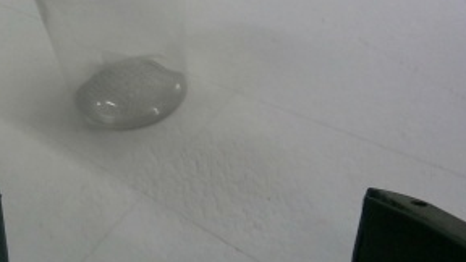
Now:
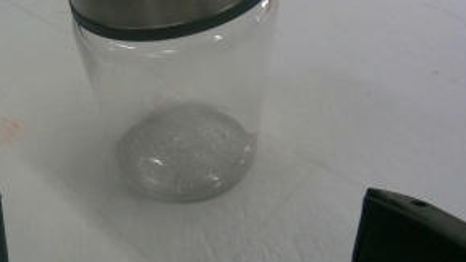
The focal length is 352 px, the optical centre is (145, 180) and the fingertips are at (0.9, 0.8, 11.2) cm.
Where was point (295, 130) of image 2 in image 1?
[216, 69]
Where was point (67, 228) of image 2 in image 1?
[38, 159]
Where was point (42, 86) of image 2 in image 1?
[5, 57]
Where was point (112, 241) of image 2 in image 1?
[77, 163]
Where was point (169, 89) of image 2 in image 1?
[111, 36]
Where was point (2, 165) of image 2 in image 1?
out of view
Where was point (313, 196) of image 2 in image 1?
[232, 113]
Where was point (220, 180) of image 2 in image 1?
[159, 110]
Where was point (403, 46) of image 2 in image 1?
[299, 2]
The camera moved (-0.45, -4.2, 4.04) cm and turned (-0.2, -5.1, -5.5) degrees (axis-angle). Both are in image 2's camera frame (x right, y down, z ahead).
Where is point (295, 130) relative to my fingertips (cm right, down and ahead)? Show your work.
Match in image 1: (216, 69)
Lens distortion: small
With the camera's turn undone = (216, 69) rotated by (0.2, 5.1, 5.5) degrees = (260, 74)
Shift in y = 74 - 130 = -56 px
Pixels from centre = 74 - 180 = -106 px
Depth = (focal length * move down - pixels from centre * move ahead) / shift = (352 * (-4.2) - (-106) * 4.04) / (-56) = (-1478.4 - (-428.24)) / (-56) = -1050.16 / (-56) = 18.8 cm
Right of the camera = (x - centre x) * depth / focal length = (295 - 145) * 18.8 / 352 = 8.0 cm
Down from the camera = (y - centre y) * depth / focal length = (130 - 180) * 18.8 / 352 = -2.7 cm
Offset = (right, down, depth) - fingertips = (8.0, -2.7, 18.8) - (0.9, 0.8, 11.2) = (7.1, -3.5, 7.6) cm
Between the fingers? no
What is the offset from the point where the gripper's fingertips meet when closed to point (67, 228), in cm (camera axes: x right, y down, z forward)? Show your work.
Match in image 1: (38, 159)
Lens distortion: small
With the camera's turn undone = (38, 159) rotated by (0.2, 5.1, 5.5) degrees = (74, 150)
Shift in y = 150 - 228 = -78 px
Pixels from centre = 150 - 180 = -30 px
Depth = (focal length * move down - pixels from centre * move ahead) / shift = (352 * (-4.2) - (-30) * 4.04) / (-78) = (-1478.4 - (-121.2)) / (-78) = -1357.2 / (-78) = 17.4 cm
Right of the camera = (x - centre x) * depth / focal length = (67 - 145) * 17.4 / 352 = -3.9 cm
Down from the camera = (y - centre y) * depth / focal length = (228 - 180) * 17.4 / 352 = 2.4 cm
Offset = (right, down, depth) - fingertips = (-3.9, 2.4, 17.4) - (0.9, 0.8, 11.2) = (-4.8, 1.6, 6.2) cm
Between the fingers? no
